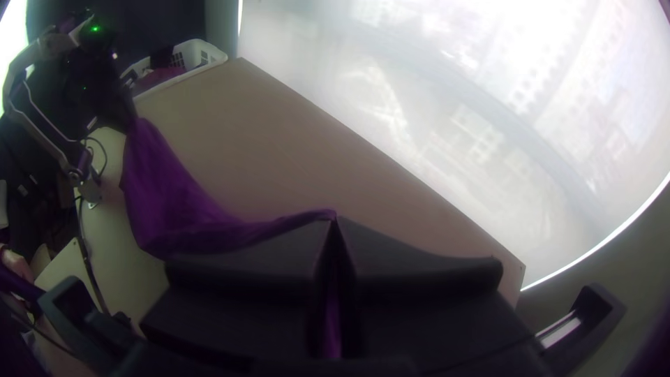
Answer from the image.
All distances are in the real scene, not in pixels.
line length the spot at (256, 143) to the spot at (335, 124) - 22 centimeters
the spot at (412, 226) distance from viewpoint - 49 centimeters
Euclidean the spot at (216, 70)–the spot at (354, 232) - 89 centimeters
